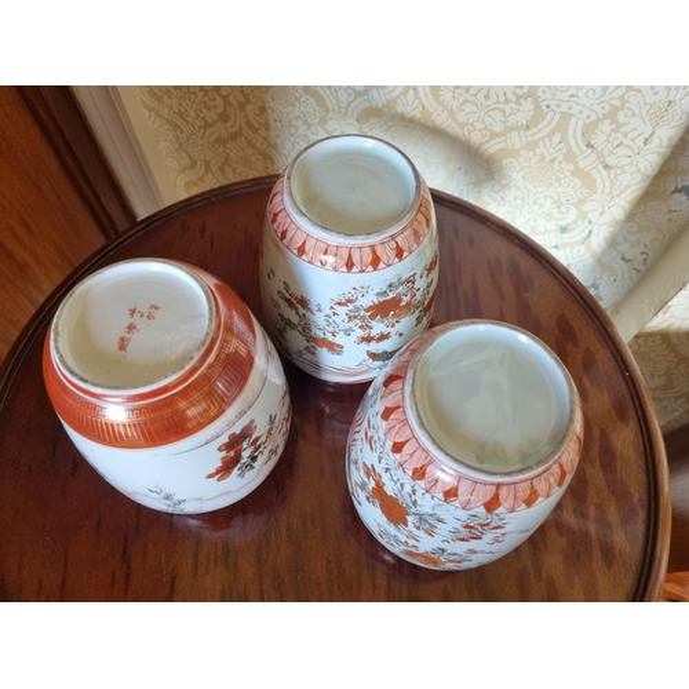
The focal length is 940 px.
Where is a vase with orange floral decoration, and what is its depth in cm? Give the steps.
Location: (347, 256)
Endpoints: (336, 381), (358, 135)
Apparent size = √((358 − 336)² + (381 − 135)²) = 247 px
Real size ≈ 15.0 cm
Distance = focal length × real size / apparent size = 940 × 15.0 / 247 = 57.1 cm
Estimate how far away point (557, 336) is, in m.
0.70
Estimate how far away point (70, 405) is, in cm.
49.6
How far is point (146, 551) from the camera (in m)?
0.59
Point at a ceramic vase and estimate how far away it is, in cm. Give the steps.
Location: (167, 386)
Endpoints: (84, 281), (250, 491)
Apparent size = √((250 − 84)² + (491 − 281)²) = 268 px
Real size ≈ 14.4 cm
Distance = focal length × real size / apparent size = 940 × 14.4 / 268 = 50.5 cm
